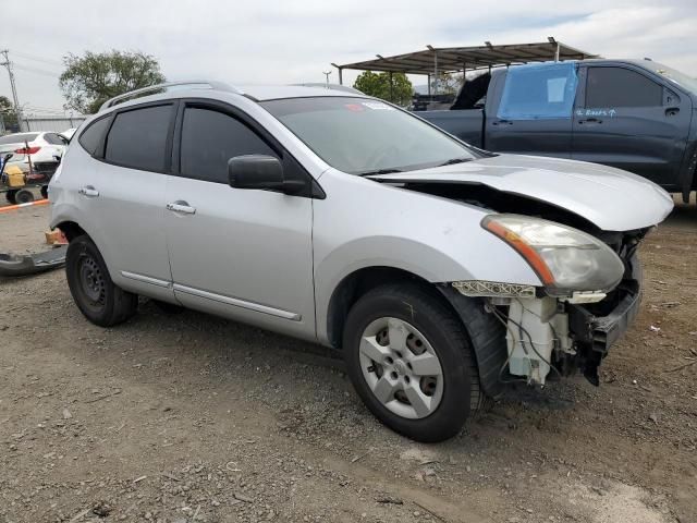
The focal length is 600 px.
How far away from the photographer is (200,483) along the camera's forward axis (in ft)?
8.81

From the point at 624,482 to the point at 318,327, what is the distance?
5.15 feet

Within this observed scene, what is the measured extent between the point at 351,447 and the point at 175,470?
0.83 metres

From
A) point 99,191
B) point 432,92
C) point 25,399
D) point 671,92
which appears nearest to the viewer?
point 25,399

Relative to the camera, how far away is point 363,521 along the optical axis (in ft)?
7.87

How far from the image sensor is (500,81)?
25.8 feet

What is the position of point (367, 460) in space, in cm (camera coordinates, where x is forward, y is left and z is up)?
(280, -9, -93)

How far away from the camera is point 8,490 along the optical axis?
2.70 meters

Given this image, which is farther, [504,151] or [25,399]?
[504,151]

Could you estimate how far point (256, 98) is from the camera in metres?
3.52

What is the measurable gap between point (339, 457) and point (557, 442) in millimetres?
1043

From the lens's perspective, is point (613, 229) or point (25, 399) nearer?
point (613, 229)

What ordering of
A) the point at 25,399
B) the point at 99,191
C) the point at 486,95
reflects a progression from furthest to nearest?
the point at 486,95, the point at 99,191, the point at 25,399

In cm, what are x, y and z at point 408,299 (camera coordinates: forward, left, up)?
(271, -27, -17)

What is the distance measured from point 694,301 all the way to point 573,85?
365cm

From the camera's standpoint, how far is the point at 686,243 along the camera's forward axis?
6234mm

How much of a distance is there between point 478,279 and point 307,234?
3.15 feet

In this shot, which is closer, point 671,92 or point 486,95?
point 671,92

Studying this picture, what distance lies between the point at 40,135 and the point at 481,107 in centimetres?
1277

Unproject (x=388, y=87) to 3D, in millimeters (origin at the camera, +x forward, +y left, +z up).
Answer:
(29703, -1963, 8578)

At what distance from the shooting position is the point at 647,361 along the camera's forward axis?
3.63m

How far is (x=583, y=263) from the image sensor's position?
2.41 meters

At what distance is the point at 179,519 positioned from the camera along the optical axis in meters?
2.46
